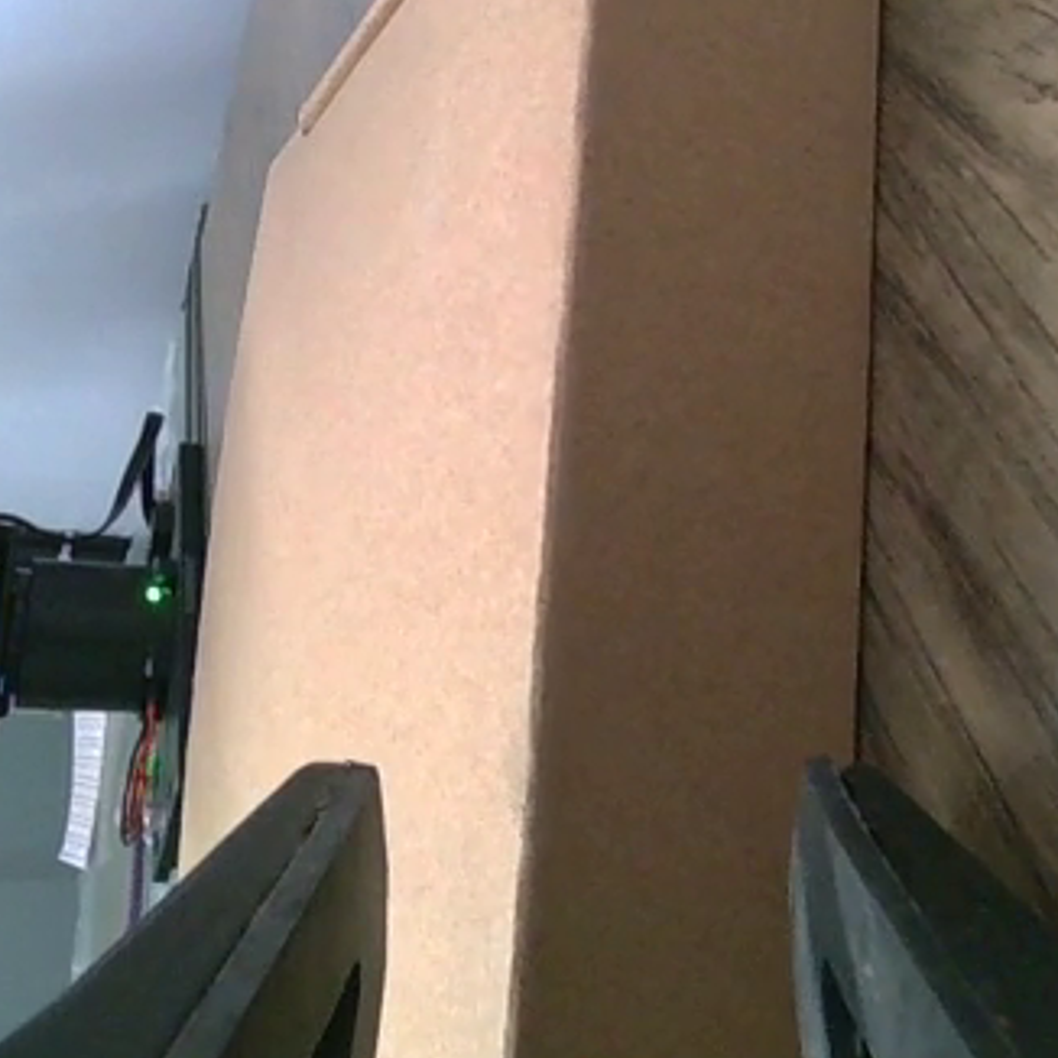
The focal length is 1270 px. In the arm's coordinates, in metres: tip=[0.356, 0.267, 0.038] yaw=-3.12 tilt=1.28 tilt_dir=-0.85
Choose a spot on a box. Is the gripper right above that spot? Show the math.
Box: at (533, 566)
Spot straight below the gripper: (589, 836)
Error right in the picture ≈ 0.001 m
Error up in the picture ≈ 0.020 m
Picture right, in the arm's axes = (cos(yaw), sin(yaw)) = (cos(-3.12), sin(-3.12)) = (-1.000, -0.022)
Picture up, in the arm's axes = (-sin(yaw), cos(yaw)) = (0.022, -1.000)
Move = error right × picture right + error up × picture up = 0.001 × (-1.000, -0.022) + 0.020 × (0.022, -1.000) = (-0.001, -0.020) m
Target = tip + move = (0.356, 0.267) + (-0.001, -0.020) = (0.355, 0.247) m
Length of the move = √((-0.001)² + (-0.020)²) = 0.02002 m
Lined up (within 0.02 m)? 0.02002 ≥ 0.02, so no
